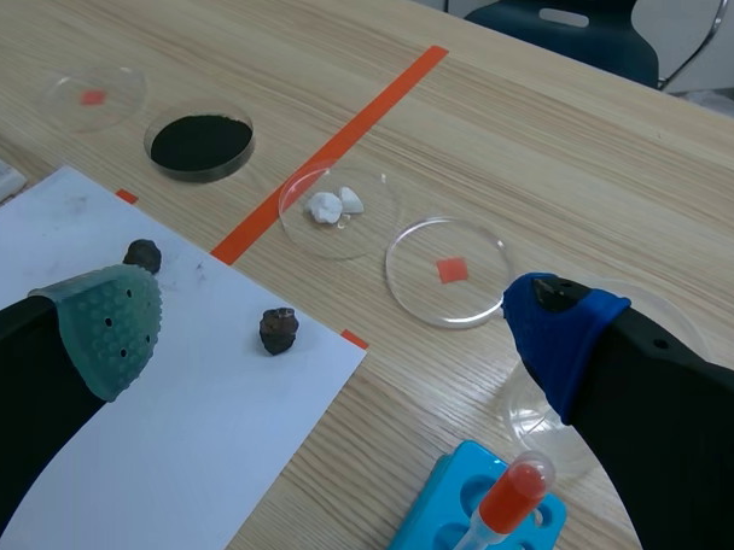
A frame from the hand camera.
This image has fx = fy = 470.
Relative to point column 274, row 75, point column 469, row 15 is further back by 53.7 cm.
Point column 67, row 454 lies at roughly 26.6 cm from the camera.
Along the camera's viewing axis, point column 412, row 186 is 37.3 cm out.
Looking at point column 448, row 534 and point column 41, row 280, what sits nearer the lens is point column 448, row 534.
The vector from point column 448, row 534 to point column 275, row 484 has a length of 9.5 cm.
